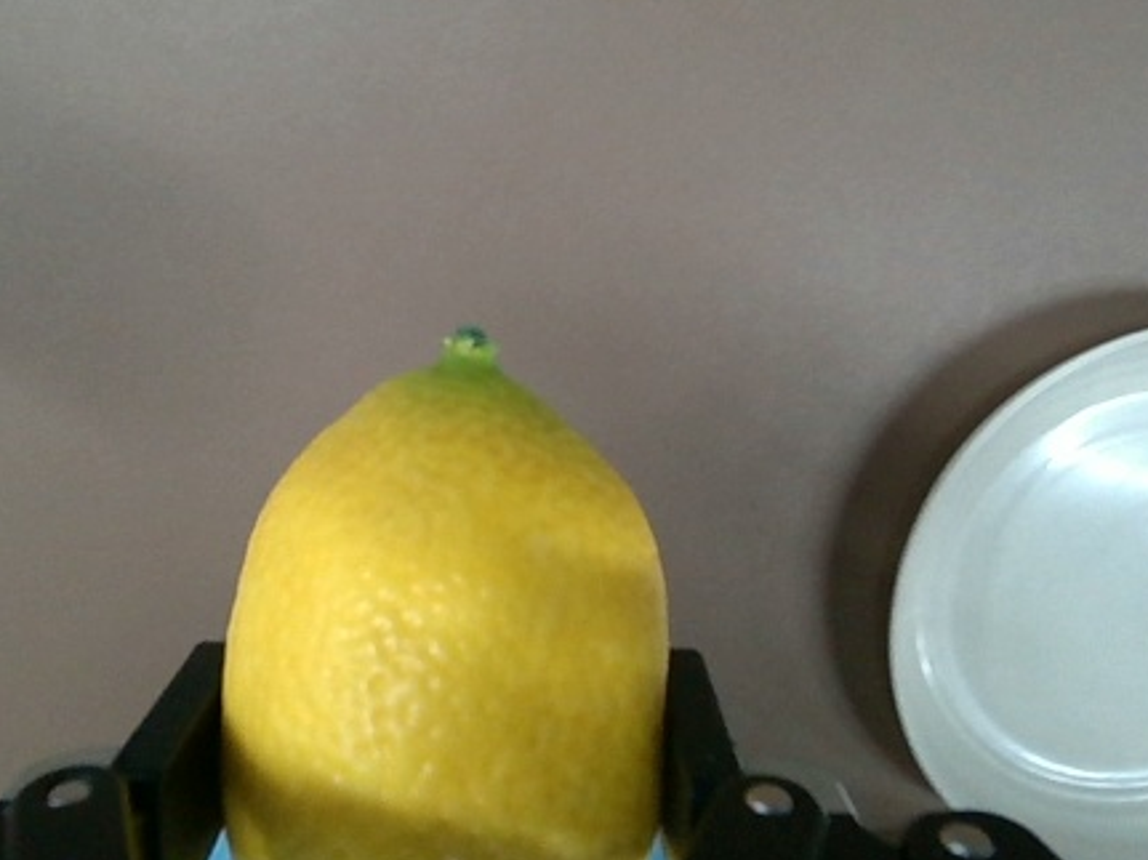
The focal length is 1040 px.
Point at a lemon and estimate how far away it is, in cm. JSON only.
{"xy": [446, 640], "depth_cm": 11.9}
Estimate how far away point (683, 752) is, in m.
0.13
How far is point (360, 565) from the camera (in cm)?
12.4
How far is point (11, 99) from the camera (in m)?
0.31
